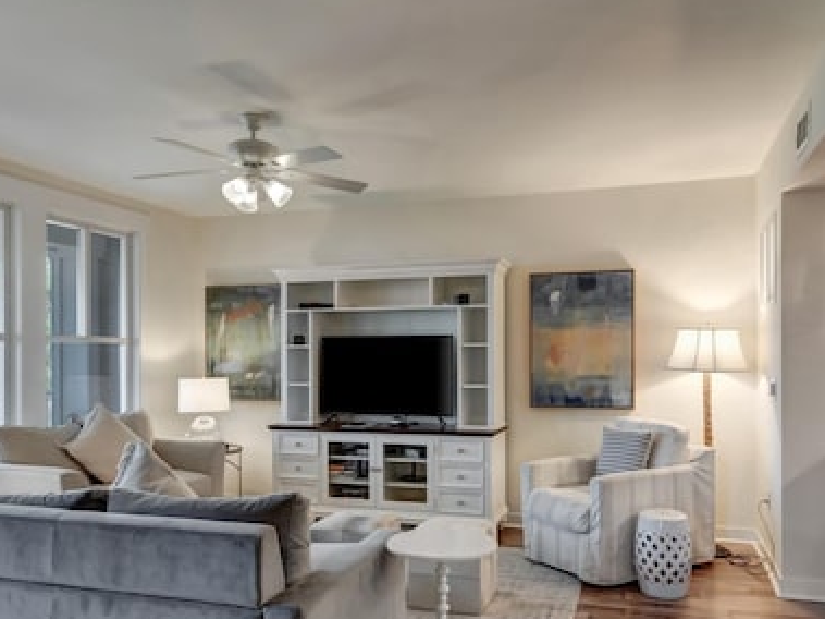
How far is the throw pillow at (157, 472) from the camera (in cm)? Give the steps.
Edges: (112, 483), (199, 496)
Physical size ≈ 34.8 cm
Apparent size = √((199 − 112)² + (496 − 483)²) = 88 px
Focal length ≈ 680 px
Distance = focal length × physical size ÷ apparent size = 680 × 34.8 ÷ 88 = 268.9 cm
